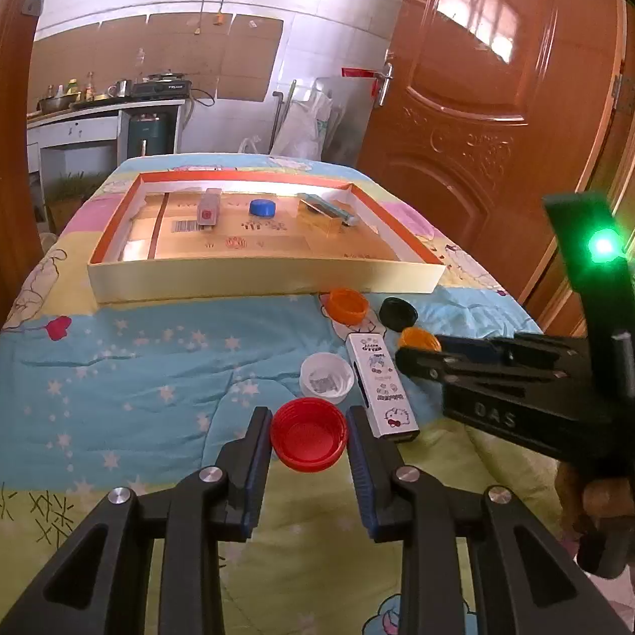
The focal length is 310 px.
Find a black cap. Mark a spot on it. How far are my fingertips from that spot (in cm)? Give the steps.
Where the fingertips would meet: at (310, 416), depth ≈ 13.1 cm
Black cap: at (398, 314), depth ≈ 23.3 cm
Ahead = object depth - fingertip depth = 23.3 - 13.1 = 10.2 cm
Right of the fingertips ≈ 6.8 cm
Down from the fingertips ≈ -5.2 cm
Total distance = √(ahead² + right² + down²) = √(10.2² + 6.8² + (-5.2)²) = 13.3 cm
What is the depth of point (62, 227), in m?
1.297
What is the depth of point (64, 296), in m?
0.177
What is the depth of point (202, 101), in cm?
144.1
